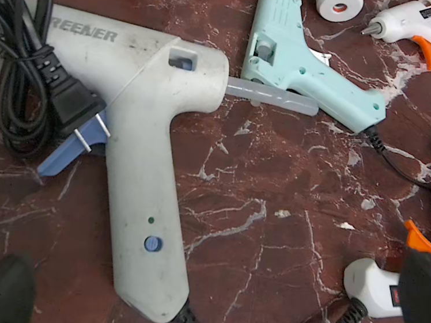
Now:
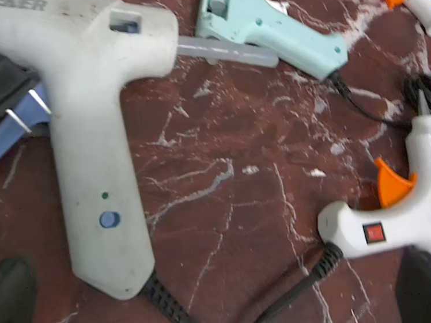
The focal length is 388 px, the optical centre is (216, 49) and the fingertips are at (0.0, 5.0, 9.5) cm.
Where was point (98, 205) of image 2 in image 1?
[144, 229]
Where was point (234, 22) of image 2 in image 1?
[279, 68]
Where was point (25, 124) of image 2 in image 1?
[86, 143]
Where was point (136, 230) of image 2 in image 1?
[176, 257]
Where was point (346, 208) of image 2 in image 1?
[374, 266]
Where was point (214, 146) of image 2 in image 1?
[249, 185]
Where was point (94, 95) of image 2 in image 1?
[148, 124]
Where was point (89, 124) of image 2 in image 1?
[142, 150]
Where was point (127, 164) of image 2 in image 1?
[171, 192]
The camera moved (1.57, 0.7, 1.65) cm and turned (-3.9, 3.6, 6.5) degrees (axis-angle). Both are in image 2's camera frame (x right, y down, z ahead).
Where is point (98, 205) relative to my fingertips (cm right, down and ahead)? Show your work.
In image 1: (144, 229)
Lens distortion: small
Corrected for the turn = (144, 229) rotated by (3.9, -3.6, -6.5) degrees = (140, 208)
Parallax in x = 140 - 98 = 42 px
Pixels from centre = 140 - 216 = -76 px
Depth = (focal length · move right - pixels from centre · move ahead) / parallax = (388 · 1.57 - (-76) · 1.65) / 42 = (609.16 - (-125.4)) / 42 = 734.56 / 42 = 17.5 cm
Right of the camera ≈ -5.3 cm
Down from the camera ≈ 6.6 cm
Offset = (right, down, depth) - fingertips = (-5.3, 6.6, 17.5) - (0.0, 5.0, 9.5) = (-5.3, 1.6, 8.0) cm
Between the fingers? no
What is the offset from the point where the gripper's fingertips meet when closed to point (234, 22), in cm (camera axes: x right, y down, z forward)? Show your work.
In image 1: (279, 68)
Lens distortion: small
Corrected for the turn = (279, 68) rotated by (3.9, -3.6, -6.5) degrees = (254, 36)
Parallax in x = 254 - 234 = 20 px
Pixels from centre = 254 - 216 = 38 px
Depth = (focal length · move right - pixels from centre · move ahead) / parallax = (388 · 1.57 - 38 · 1.65) / 20 = (609.16 - 62.7) / 20 = 546.46 / 20 = 27.3 cm
Right of the camera ≈ 1.3 cm
Down from the camera ≈ -1.7 cm
Offset = (right, down, depth) - fingertips = (1.3, -1.7, 27.3) - (0.0, 5.0, 9.5) = (1.3, -6.7, 17.8) cm
Between the fingers? no
